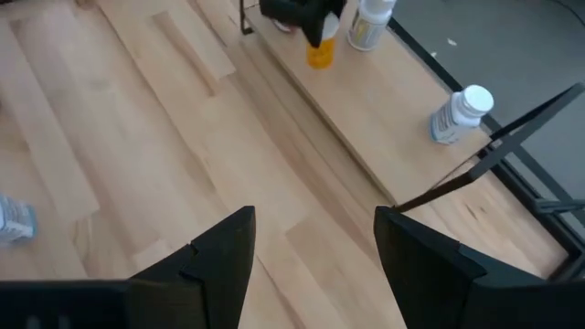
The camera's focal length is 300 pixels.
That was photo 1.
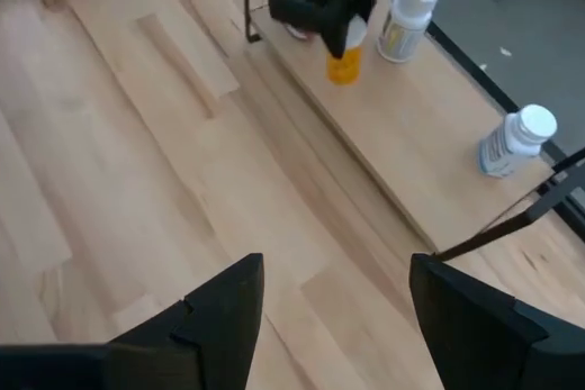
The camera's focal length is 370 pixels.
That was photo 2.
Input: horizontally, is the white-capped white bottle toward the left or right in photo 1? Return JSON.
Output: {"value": "right"}
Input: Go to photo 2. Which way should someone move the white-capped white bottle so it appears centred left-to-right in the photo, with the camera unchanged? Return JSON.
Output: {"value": "left"}
